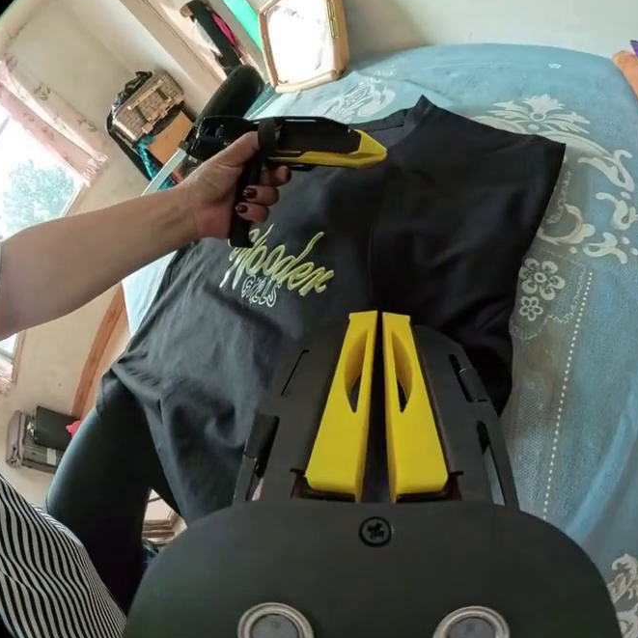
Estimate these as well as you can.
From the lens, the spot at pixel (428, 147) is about 29.0 centimetres away.
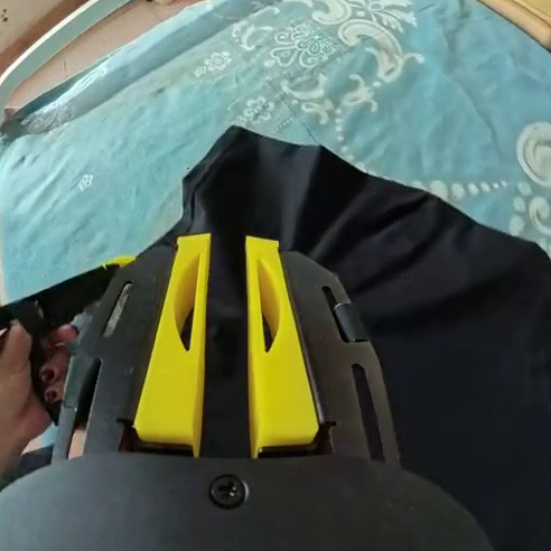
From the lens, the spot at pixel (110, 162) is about 38.7 centimetres away.
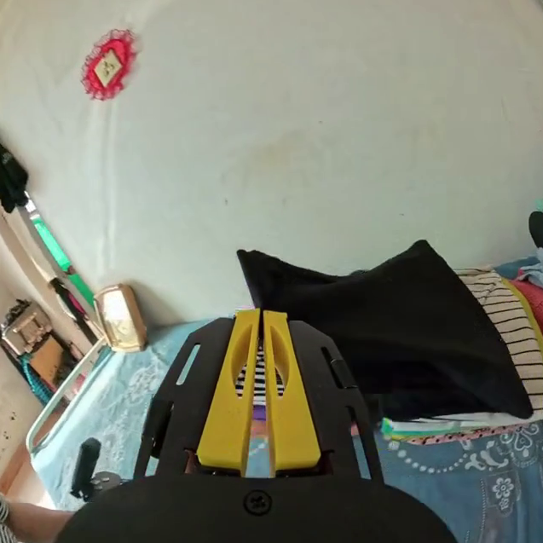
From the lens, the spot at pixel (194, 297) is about 104.7 centimetres away.
